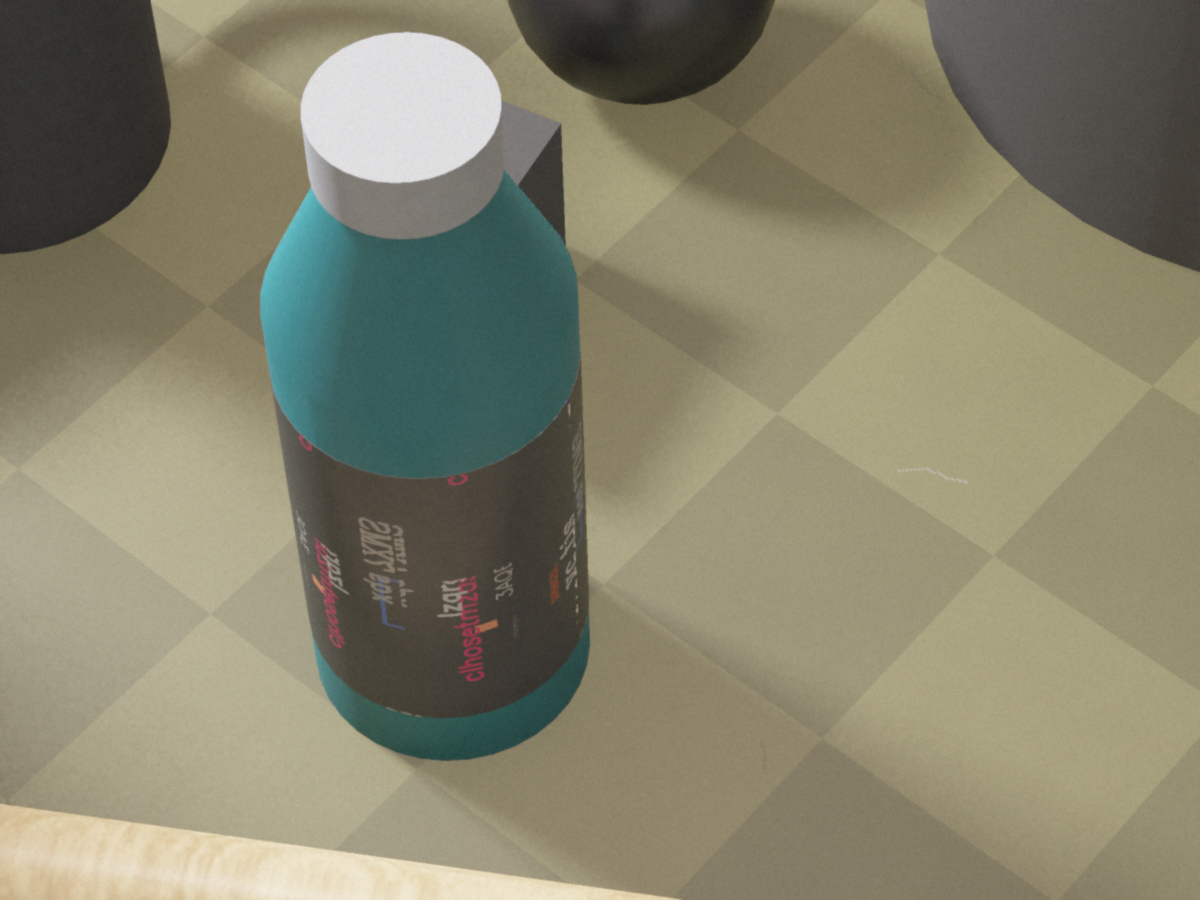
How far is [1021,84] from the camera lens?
654mm

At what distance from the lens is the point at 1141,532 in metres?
0.621

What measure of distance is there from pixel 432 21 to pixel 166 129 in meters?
0.064

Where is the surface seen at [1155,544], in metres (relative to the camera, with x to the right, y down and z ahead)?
(0.105, 0.018, 0.620)

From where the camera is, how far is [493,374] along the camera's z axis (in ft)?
1.673

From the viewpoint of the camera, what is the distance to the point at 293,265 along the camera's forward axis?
1.677 ft

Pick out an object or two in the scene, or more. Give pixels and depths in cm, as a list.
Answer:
- bottle (429, 409): 51.0 cm

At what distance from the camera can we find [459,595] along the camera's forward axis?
55.1cm

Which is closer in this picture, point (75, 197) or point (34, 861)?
point (34, 861)

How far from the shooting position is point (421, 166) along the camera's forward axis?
482 millimetres

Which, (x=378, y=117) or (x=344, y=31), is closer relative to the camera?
(x=378, y=117)

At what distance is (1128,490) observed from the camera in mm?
627

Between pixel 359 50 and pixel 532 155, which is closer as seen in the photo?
pixel 359 50

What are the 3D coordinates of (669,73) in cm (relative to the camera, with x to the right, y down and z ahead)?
(1.4, -7.6, 65.7)

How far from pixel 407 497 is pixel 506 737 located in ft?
0.262

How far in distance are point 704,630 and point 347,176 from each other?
6.22 inches

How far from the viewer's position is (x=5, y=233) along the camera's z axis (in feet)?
2.168
